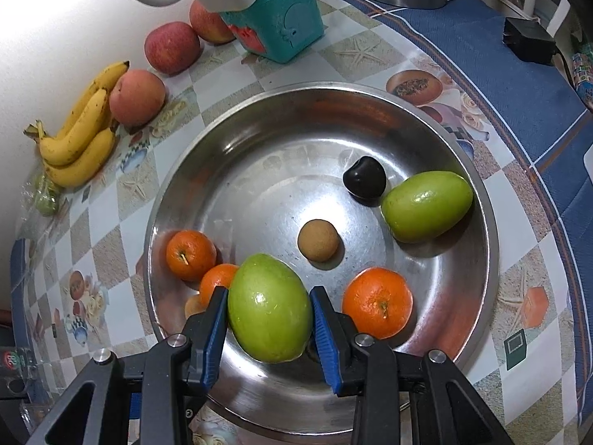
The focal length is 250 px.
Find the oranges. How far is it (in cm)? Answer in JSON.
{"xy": [377, 302], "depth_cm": 11.1}
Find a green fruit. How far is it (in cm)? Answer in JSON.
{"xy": [269, 308], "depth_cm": 9.5}
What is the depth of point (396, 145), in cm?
14.3
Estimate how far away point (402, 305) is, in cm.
10.8
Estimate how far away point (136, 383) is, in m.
0.061
